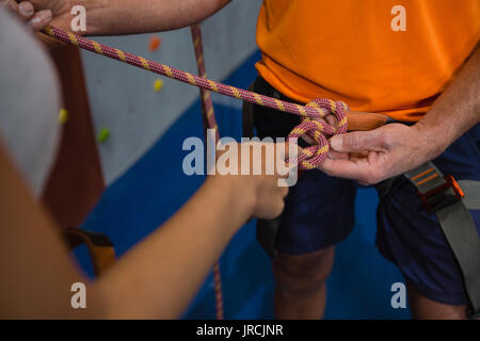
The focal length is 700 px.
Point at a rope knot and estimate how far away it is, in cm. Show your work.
Location: (319, 130)
Endpoints: (301, 168), (333, 100)
Span in pixels = √((333 - 301)² + (168 - 100)²) = 75 px
Physical span ≈ 10.5 cm
Distance = focal length × physical span / span in pixels = 700 × 10.5 / 75 = 98.0 cm
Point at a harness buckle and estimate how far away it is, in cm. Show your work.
Location: (442, 195)
Endpoints: (424, 205), (459, 187)
Span in pixels = √((459 - 424)² + (205 - 187)²) = 39 px
Physical span ≈ 5.7 cm
Distance = focal length × physical span / span in pixels = 700 × 5.7 / 39 = 102.3 cm
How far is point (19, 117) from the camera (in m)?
0.61
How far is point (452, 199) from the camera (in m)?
1.01
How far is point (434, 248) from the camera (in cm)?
104.8
